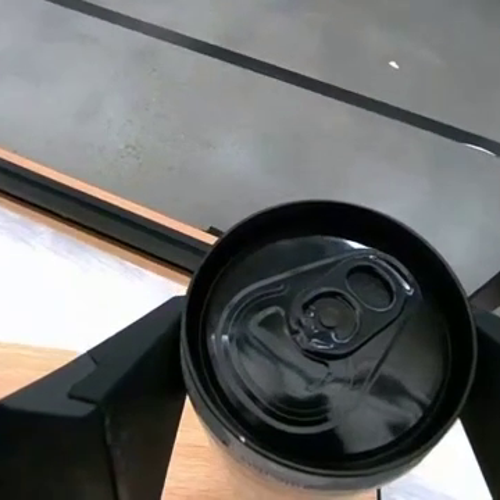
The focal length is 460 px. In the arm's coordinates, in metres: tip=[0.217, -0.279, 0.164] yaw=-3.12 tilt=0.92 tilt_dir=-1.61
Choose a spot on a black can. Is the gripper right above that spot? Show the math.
Black can: pixel (327, 334)
Going straight down, the gripper lands at: (319, 328)
Error right in the image: about -0.003 m
Error up in the image: about -0.010 m
Image right, in the arm's axes = (cos(yaw), sin(yaw)) = (cos(-3.12), sin(-3.12)) = (-1.000, -0.022)
Image up, in the arm's axes = (-sin(yaw), cos(yaw)) = (0.022, -1.000)
Move = error right * image right + error up * image up = -0.003 * (-1.000, -0.022) + (-0.010) * (0.022, -1.000) = (0.003, 0.010) m
New position = tip + move = (0.217, -0.279) + (0.003, 0.010) = (0.220, -0.269) m
Length of the move = sqrt(0.003^2 + 0.010^2) = 0.010 m
Lined up (within 0.02 m)? 0.010 < 0.02, so yes
